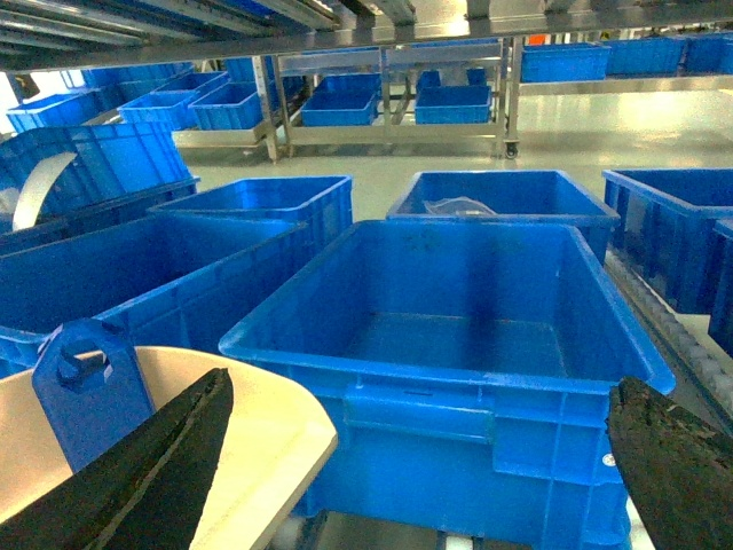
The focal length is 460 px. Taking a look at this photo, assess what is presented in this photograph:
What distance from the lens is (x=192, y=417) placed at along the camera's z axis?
0.081m

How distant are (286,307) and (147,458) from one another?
15.50 inches

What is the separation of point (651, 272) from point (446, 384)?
2.299 feet

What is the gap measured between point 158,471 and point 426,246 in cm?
65.9

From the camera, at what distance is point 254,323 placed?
39.8cm

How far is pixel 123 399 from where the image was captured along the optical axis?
10.96 inches

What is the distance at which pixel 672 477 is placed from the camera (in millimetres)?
80

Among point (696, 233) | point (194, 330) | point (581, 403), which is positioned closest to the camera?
point (581, 403)

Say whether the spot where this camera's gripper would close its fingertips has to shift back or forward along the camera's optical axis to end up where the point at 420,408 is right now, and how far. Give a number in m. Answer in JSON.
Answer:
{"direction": "forward", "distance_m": 0.206}

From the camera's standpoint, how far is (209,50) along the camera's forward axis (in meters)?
1.035

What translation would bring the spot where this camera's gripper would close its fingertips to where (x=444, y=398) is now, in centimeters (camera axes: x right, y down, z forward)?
(3.9, 5.4, 20.8)

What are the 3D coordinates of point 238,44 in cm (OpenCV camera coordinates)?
(-30.1, -53.5, 101.2)

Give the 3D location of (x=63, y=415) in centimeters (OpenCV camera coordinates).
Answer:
(-17.5, 7.4, 25.6)

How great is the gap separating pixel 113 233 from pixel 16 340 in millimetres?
426

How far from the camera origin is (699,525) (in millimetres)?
75

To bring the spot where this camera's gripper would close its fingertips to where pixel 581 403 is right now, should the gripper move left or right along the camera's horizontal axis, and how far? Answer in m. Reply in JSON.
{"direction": "right", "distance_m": 0.124}

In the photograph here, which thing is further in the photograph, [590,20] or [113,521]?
[590,20]

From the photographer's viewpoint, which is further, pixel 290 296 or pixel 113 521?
pixel 290 296

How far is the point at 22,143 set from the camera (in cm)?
85.8

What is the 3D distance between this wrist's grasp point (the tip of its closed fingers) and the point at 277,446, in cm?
19.8

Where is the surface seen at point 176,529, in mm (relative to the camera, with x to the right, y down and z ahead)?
(-34, 43, 79)

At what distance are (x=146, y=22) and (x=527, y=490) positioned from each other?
3.141 ft

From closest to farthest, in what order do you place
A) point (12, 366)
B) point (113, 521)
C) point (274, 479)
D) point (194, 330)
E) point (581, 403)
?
1. point (113, 521)
2. point (274, 479)
3. point (581, 403)
4. point (12, 366)
5. point (194, 330)

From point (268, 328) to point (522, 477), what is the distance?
246mm

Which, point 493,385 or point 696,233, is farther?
point 696,233

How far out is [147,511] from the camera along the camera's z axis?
70 mm

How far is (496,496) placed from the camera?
1.121ft
